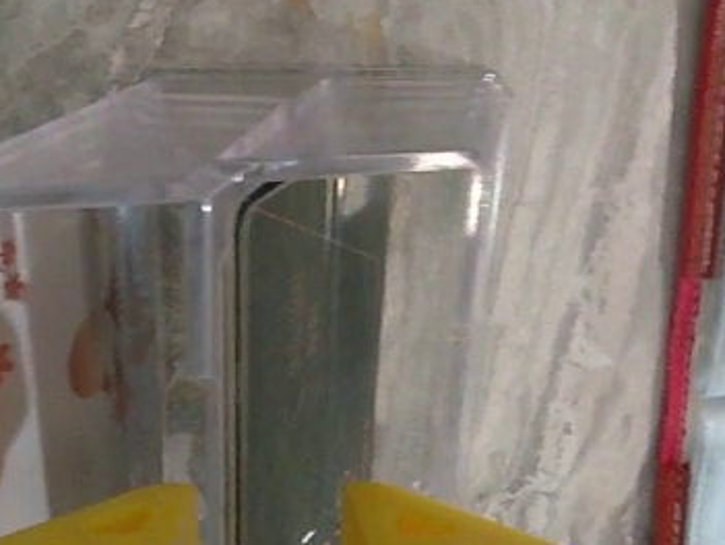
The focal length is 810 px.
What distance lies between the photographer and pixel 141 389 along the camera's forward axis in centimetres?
12.9

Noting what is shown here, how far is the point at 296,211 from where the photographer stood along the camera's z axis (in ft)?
0.33

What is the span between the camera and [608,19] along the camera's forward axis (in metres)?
0.14

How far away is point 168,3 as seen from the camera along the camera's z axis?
12.7 centimetres

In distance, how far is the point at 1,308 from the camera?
0.09 metres

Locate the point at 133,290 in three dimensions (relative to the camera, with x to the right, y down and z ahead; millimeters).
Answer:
(-35, 3, 121)

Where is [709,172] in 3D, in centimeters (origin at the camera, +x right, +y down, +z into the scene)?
(6.0, -1.8, 15.0)

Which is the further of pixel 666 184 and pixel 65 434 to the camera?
pixel 666 184

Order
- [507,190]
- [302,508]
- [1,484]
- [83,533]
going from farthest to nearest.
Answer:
[507,190]
[302,508]
[1,484]
[83,533]

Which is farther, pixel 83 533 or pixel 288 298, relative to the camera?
pixel 288 298

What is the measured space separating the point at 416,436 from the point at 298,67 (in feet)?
0.26

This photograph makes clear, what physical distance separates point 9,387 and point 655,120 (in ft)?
0.38

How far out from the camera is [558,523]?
0.18 meters

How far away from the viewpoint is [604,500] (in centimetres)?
18.2

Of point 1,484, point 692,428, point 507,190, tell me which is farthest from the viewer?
point 692,428

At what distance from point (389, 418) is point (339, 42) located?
75 millimetres

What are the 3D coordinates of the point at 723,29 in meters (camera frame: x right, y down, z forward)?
(0.059, -0.040, 0.139)

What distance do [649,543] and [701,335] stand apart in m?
0.05

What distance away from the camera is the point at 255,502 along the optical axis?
0.349 ft

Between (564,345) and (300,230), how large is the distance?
0.266 feet

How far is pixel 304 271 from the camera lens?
0.348 feet

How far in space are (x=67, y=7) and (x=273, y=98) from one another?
1.46 inches

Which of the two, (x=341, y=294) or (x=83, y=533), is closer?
(x=83, y=533)
